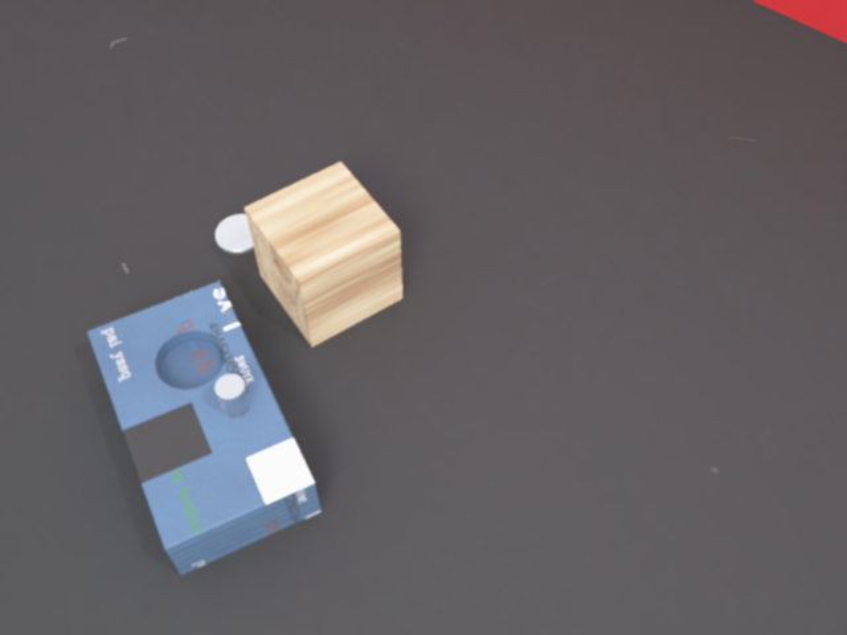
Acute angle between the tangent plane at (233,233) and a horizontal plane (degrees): 0
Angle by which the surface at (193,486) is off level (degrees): 0
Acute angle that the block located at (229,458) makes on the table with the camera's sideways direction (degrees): 63
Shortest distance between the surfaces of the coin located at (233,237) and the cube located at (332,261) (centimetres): 1.2
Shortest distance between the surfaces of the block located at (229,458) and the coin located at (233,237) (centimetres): 2.9
